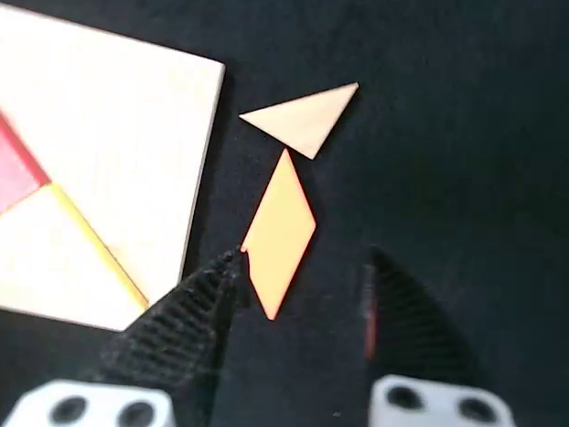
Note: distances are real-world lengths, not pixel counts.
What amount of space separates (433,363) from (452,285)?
0.114 metres

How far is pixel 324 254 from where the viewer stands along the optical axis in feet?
0.616

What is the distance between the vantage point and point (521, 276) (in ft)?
0.621

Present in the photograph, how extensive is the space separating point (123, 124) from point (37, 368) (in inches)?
4.79

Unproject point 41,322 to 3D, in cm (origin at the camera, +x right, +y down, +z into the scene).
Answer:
(-11.0, 4.9, 18.9)

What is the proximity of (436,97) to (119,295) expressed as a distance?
162 mm

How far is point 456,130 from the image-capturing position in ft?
0.576

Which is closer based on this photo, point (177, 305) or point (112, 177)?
point (177, 305)

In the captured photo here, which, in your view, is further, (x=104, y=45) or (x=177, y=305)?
(x=104, y=45)

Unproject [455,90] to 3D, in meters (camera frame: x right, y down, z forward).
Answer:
(0.071, -0.052, 0.172)

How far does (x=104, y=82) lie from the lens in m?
0.168

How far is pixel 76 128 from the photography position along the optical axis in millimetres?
170

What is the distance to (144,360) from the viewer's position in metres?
0.086

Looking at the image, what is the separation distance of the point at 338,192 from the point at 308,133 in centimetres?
2.9

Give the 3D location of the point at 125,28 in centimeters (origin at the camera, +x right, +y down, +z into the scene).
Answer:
(-6.3, -7.4, 16.6)

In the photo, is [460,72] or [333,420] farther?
[333,420]

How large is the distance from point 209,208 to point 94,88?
0.218ft

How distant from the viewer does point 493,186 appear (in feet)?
0.592

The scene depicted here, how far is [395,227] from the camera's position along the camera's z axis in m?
0.184

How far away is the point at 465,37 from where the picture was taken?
168 millimetres

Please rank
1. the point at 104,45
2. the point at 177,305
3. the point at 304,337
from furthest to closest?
the point at 304,337
the point at 104,45
the point at 177,305

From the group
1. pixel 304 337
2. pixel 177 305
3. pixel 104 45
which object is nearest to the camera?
pixel 177 305
